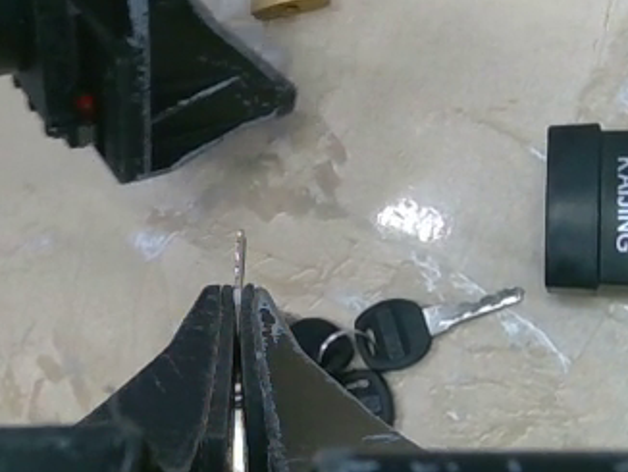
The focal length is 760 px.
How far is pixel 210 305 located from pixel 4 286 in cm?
28.9

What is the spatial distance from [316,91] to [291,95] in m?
0.032

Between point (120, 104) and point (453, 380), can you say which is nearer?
point (120, 104)

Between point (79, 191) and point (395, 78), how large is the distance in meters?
0.167

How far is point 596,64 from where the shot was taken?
29.1 cm

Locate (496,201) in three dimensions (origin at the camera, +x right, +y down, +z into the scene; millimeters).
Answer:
(68, -13, 294)

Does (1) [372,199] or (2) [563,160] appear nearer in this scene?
(2) [563,160]

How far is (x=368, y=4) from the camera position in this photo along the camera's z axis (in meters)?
0.335

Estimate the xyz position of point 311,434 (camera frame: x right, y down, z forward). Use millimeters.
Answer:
(0, 20, 79)

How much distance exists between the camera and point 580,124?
265mm

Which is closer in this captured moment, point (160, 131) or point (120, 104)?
point (120, 104)

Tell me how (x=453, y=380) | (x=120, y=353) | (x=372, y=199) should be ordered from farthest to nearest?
1. (x=120, y=353)
2. (x=372, y=199)
3. (x=453, y=380)

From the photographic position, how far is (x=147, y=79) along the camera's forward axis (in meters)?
0.242

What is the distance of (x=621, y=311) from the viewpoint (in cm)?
27.0

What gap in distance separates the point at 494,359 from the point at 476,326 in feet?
0.043

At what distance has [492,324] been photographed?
0.936ft

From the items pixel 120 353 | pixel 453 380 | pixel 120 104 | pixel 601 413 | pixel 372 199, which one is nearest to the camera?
pixel 120 104

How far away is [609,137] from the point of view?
260 mm

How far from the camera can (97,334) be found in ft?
1.154

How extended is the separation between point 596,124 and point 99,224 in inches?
8.96

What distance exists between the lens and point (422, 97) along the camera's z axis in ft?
1.034

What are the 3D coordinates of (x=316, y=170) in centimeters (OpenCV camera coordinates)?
(0.1, -2.8, 32.7)

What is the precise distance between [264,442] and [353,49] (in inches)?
10.89
